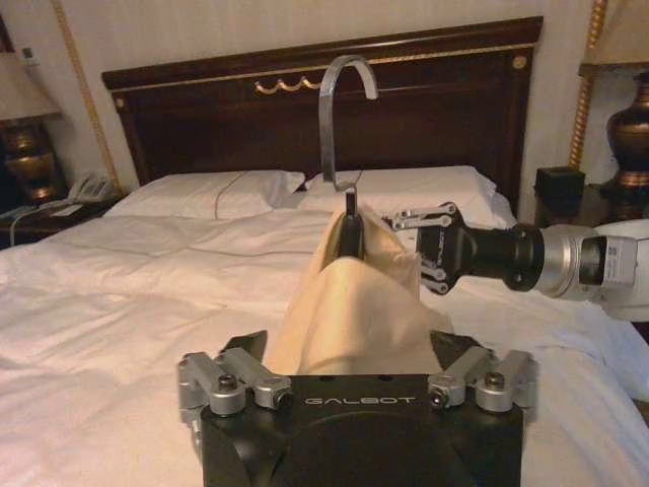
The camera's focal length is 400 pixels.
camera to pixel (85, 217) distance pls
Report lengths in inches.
Pixel (85, 217) appears at a camera distance of 74 in.

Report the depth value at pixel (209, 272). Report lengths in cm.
Relative to the camera, pixel (209, 272) sits at a depth of 105 cm.

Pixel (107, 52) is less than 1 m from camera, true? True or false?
false

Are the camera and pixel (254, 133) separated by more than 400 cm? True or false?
false

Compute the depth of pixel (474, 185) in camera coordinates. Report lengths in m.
Seen from the camera, pixel (474, 185) lies at a depth of 1.43 m.

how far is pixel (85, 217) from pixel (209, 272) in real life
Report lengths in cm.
As the crow flies, pixel (209, 272) to pixel (85, 217) is 119 cm.

